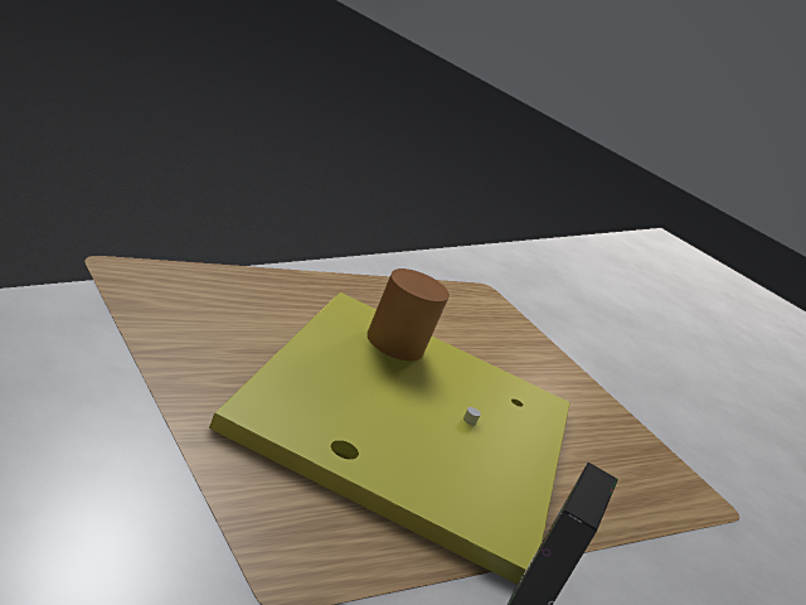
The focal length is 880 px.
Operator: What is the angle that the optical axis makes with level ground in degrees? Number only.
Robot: 24
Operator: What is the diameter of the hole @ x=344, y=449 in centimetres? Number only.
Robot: 1.5
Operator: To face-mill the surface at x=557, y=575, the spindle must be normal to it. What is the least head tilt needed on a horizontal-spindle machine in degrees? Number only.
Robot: 0
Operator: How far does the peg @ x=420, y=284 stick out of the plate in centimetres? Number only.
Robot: 4.4
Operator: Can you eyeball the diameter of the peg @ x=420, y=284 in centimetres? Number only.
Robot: 3.9
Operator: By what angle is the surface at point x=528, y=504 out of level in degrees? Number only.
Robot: 0
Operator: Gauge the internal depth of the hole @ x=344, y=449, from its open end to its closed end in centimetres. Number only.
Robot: 0.8
